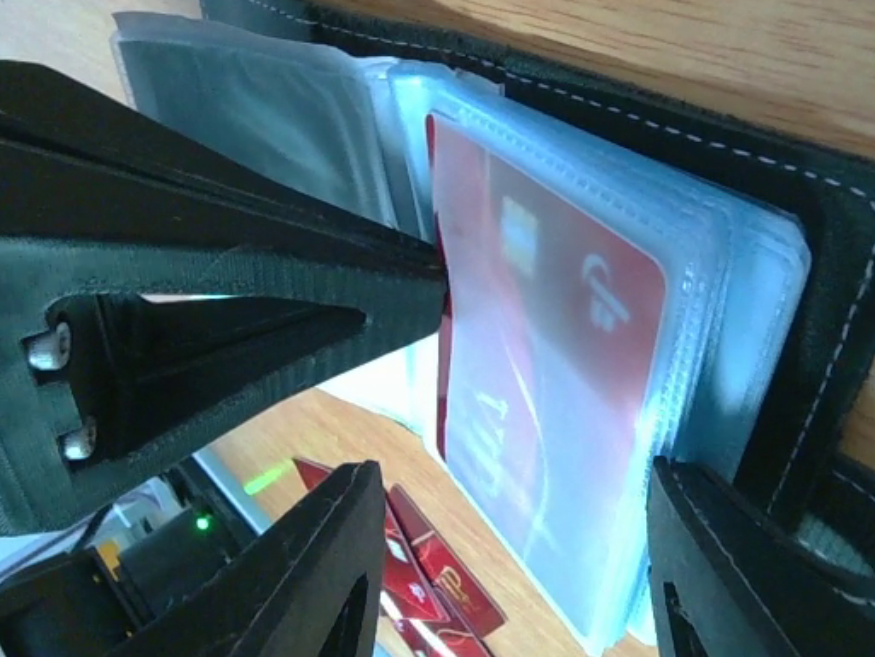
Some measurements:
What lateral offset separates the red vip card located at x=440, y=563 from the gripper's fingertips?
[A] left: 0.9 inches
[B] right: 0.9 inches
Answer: [A] left: 0.9 inches
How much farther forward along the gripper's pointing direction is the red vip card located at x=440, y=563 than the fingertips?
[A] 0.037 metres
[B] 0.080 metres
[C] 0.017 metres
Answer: [B] 0.080 metres
